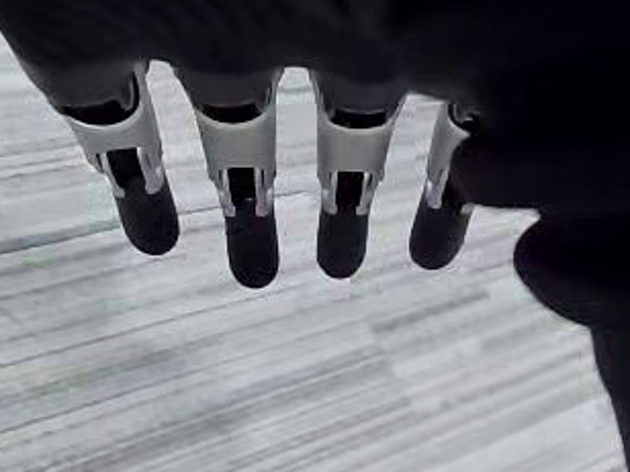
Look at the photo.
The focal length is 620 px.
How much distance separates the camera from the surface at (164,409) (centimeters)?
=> 61.5 centimeters.
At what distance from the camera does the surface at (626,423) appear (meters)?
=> 0.076 meters.
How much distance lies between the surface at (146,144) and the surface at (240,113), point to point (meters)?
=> 0.024 meters.
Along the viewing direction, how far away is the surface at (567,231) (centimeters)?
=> 6.2 centimeters.
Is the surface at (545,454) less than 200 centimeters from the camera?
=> Yes.
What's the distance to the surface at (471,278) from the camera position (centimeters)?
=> 80.5 centimeters.
